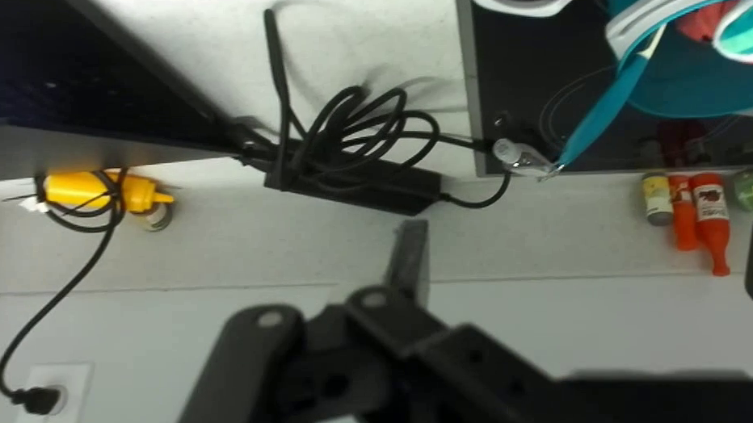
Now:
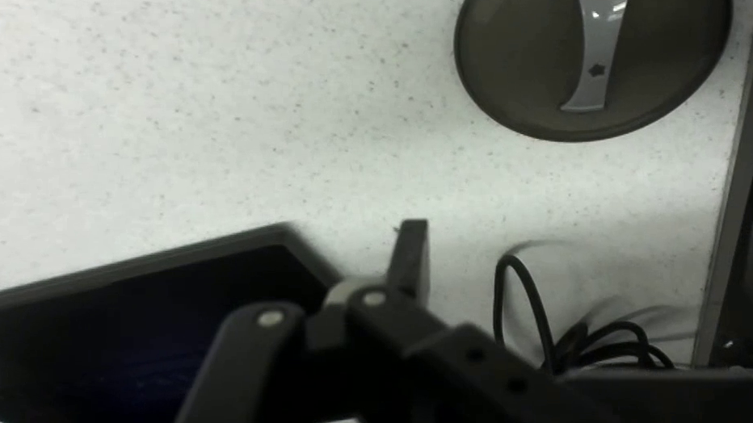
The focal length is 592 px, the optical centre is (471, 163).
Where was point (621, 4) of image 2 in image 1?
out of view
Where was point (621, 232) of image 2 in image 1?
out of view
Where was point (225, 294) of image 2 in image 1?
out of view
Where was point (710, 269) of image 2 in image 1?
[461, 43]
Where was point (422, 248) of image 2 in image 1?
on the gripper
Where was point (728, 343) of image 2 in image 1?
[498, 120]
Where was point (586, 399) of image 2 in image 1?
on the gripper
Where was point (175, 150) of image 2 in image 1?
out of view
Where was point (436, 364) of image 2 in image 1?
on the gripper
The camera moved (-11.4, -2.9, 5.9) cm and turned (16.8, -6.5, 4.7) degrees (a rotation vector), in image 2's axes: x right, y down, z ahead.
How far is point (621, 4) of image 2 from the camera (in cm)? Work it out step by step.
Match in image 1: out of view, so can't triangulate
Estimated depth ≈ 22.3 cm
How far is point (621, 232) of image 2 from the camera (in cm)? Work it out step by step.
Match in image 1: out of view, so can't triangulate
Estimated depth ≈ 35.5 cm
